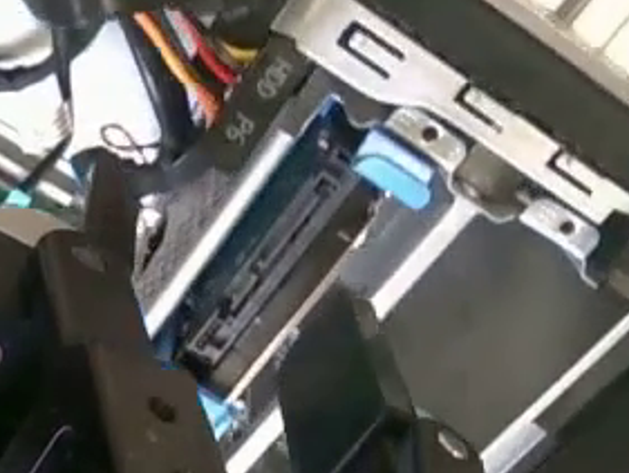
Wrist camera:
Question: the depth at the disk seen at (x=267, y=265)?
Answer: 196 mm

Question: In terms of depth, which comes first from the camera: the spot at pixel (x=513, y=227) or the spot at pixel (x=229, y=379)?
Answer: The spot at pixel (x=229, y=379)

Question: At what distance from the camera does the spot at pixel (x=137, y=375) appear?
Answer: 90 mm

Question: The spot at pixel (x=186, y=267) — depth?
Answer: 202 mm

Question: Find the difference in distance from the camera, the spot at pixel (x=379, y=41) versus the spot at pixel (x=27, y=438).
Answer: 67 mm

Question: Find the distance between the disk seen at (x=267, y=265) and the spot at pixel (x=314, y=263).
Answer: 10 mm

